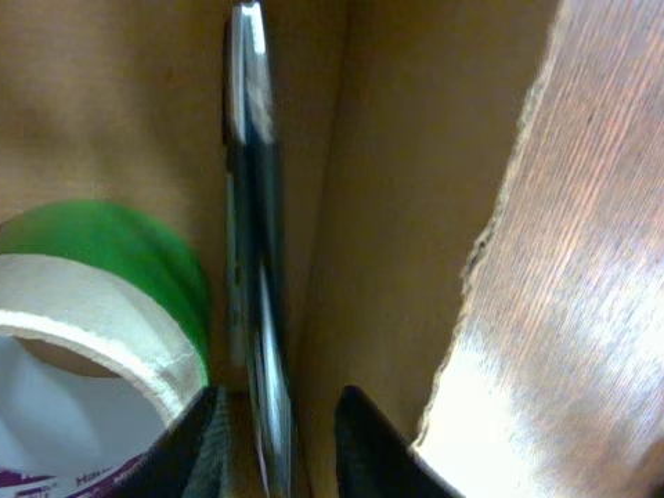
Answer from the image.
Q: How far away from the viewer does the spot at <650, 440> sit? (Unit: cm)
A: about 28.7cm
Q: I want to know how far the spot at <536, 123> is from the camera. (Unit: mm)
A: about 175mm
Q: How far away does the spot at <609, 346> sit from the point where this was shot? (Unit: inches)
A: about 9.5in
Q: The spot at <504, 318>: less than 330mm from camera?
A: yes
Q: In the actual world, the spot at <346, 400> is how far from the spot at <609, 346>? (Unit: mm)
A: about 209mm
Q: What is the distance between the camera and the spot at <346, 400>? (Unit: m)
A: about 0.084m
